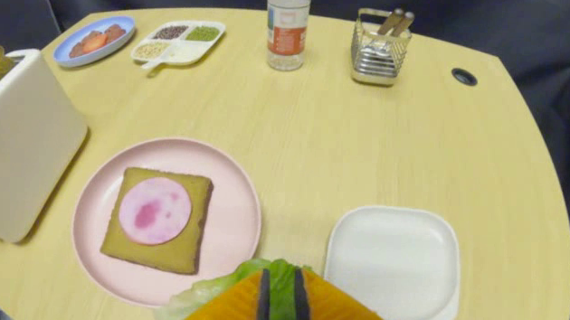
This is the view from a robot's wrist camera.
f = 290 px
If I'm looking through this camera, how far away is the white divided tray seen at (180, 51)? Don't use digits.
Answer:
Forty-six centimetres.
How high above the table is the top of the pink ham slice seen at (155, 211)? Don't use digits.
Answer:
Three centimetres.
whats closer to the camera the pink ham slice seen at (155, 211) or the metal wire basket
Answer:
The pink ham slice.
